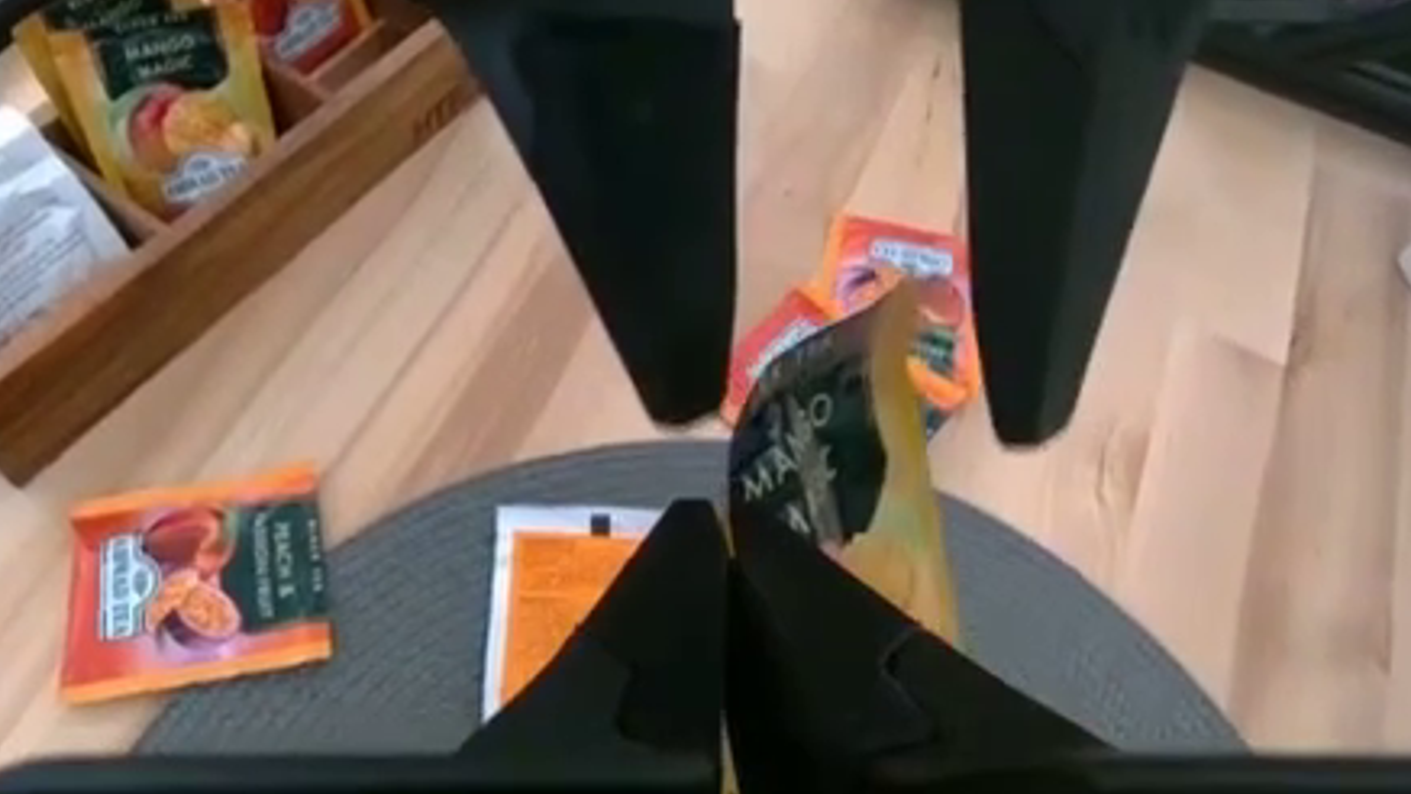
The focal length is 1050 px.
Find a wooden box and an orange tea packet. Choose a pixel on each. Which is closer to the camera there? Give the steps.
Wooden box: at (382, 95), depth ≈ 38.5 cm
Orange tea packet: at (198, 556), depth ≈ 32.3 cm
Depths: 32.3 < 38.5
Answer: orange tea packet
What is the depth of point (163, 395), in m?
0.355
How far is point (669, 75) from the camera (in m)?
0.134
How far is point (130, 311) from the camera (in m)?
0.332
